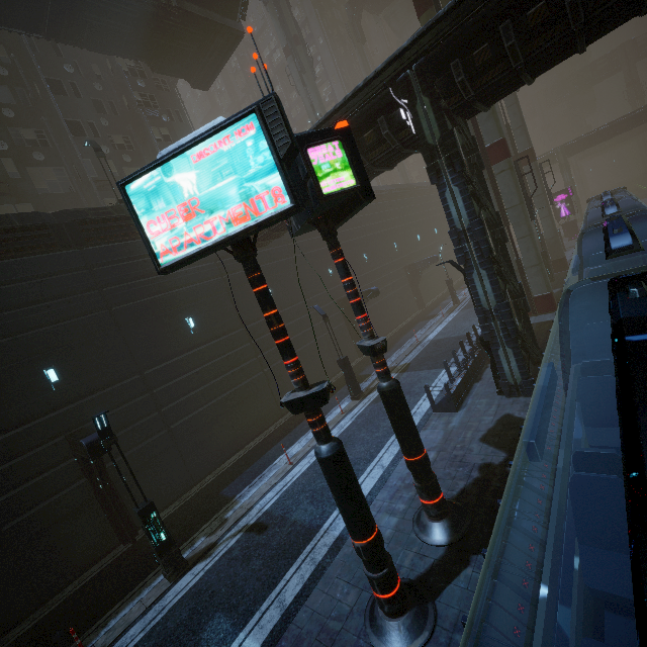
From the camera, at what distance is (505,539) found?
20.9 ft

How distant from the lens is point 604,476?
2885 mm

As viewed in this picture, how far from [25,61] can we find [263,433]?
3031 centimetres

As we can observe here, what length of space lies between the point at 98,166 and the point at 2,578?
25.1 metres

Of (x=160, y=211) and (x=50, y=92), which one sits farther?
(x=50, y=92)

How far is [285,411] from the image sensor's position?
20109mm

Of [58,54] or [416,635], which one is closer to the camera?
[416,635]

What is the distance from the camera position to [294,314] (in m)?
21.9

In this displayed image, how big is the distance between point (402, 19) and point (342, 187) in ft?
215

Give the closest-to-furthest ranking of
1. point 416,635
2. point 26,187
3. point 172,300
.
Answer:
point 416,635 → point 172,300 → point 26,187

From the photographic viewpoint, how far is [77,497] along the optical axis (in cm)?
1232

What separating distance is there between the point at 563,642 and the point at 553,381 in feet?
9.55

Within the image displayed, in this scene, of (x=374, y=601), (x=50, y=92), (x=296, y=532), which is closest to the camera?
(x=374, y=601)

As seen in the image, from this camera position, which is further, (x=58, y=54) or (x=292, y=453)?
(x=58, y=54)

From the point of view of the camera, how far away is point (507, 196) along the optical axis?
18266 mm

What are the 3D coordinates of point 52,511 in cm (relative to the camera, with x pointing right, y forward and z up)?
(-987, 1177, -682)

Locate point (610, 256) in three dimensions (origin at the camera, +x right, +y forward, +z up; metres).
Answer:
(6.18, 6.97, 1.45)

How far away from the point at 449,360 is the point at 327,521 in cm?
1150

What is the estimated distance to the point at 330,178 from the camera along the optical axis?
5930 mm

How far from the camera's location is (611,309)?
13.2 feet

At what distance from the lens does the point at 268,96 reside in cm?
441

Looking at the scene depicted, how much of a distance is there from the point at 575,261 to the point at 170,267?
1125 centimetres

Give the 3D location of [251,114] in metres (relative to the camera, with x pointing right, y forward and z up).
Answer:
(-1.00, 4.49, 2.90)
